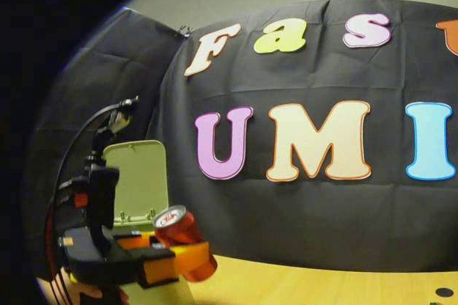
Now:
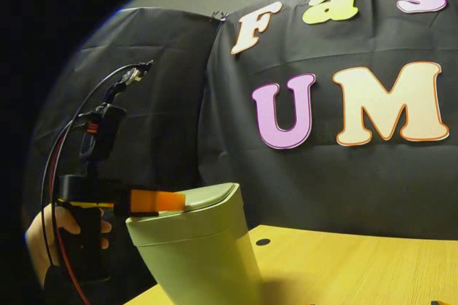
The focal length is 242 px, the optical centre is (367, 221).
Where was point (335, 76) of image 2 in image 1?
[271, 111]
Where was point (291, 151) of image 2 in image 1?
[225, 182]
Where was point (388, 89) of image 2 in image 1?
[318, 128]
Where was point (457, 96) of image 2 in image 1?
[382, 136]
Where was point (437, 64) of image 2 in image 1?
[367, 103]
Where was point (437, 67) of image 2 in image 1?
[366, 107]
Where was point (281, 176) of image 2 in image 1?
[215, 206]
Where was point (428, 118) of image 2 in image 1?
[352, 157]
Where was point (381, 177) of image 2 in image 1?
[304, 212]
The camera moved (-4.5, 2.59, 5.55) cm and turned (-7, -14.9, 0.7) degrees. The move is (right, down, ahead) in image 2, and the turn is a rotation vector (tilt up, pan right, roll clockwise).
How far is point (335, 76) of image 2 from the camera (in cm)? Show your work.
In image 1: (271, 111)
Lens distortion: too large to triangulate
Estimated depth ≈ 66.9 cm
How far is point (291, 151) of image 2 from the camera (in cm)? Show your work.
In image 1: (225, 182)
Lens distortion: too large to triangulate
Estimated depth ≈ 79.4 cm
